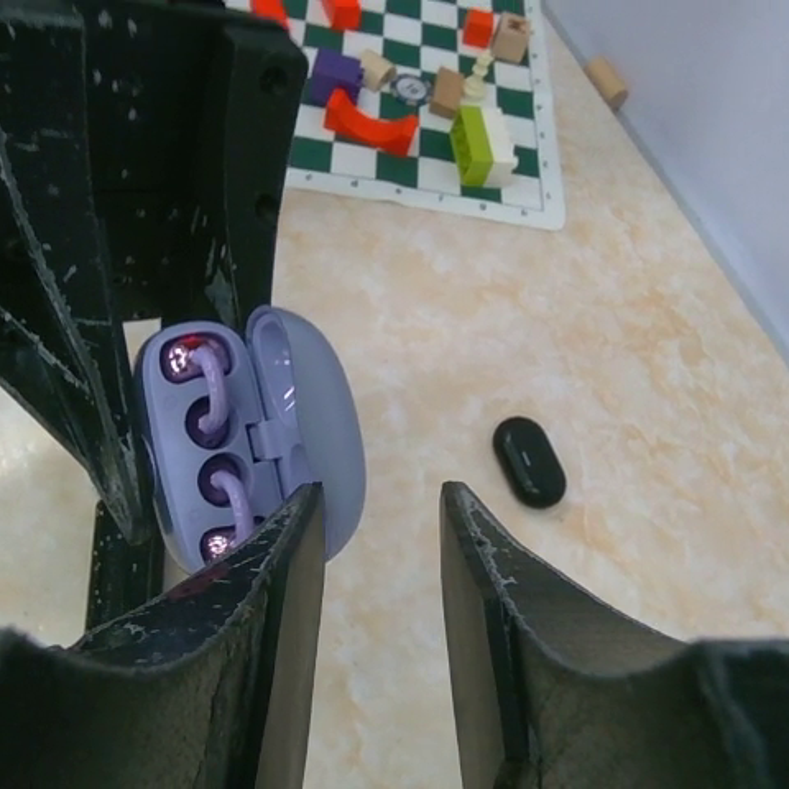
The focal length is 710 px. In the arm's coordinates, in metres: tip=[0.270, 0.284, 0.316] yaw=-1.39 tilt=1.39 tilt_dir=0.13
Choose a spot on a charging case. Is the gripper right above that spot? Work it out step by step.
Charging case: at (286, 444)
Spot straight below the gripper: (363, 527)
Offset right in the picture: about -0.019 m
Offset up in the picture: about 0.017 m
Picture right, in the arm's axes = (cos(yaw), sin(yaw)) = (cos(-1.39), sin(-1.39)) = (0.180, -0.984)
Picture up, in the arm's axes = (-sin(yaw), cos(yaw)) = (0.984, 0.180)
Move = offset right * picture right + offset up * picture up = -0.019 * (0.180, -0.984) + 0.017 * (0.984, 0.180) = (0.013, 0.022) m
New position = tip + move = (0.270, 0.284) + (0.013, 0.022) = (0.283, 0.306) m
Length of the move = sqrt(0.013^2 + 0.022^2) = 0.026 m
Lined up (within 0.02 m)? 0.026 >= 0.02, so no
